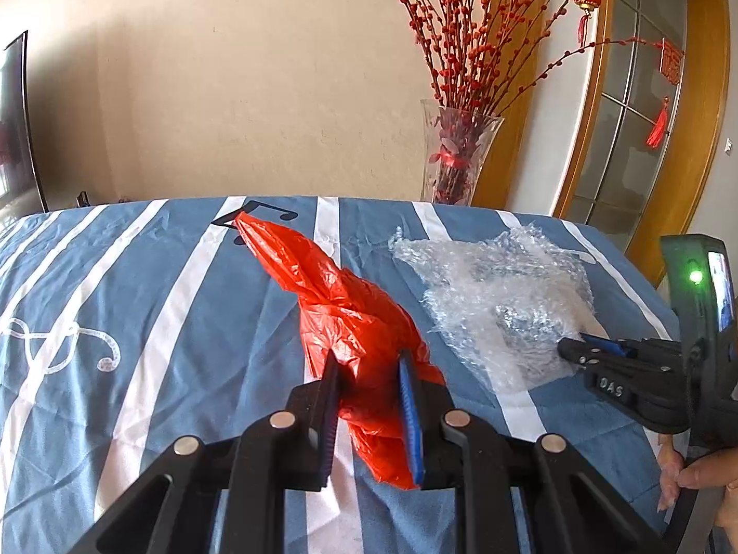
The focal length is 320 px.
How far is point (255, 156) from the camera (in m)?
0.730
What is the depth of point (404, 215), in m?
0.403
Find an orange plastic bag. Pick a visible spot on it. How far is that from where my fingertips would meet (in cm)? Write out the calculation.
Where the fingertips would meet: pixel (368, 365), depth ~ 13.1 cm
Orange plastic bag: pixel (346, 316), depth ~ 11.5 cm
Ahead = object depth - fingertip depth = 11.5 - 13.1 = -1.6 cm
Right of the fingertips ~ -0.8 cm
Down from the fingertips ~ -2.3 cm
Straight-line distance = sqrt(ahead**2 + right**2 + down**2) = sqrt((-1.6)**2 + (-0.8)**2 + (-2.3)**2) = 2.9 cm
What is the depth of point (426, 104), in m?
0.421
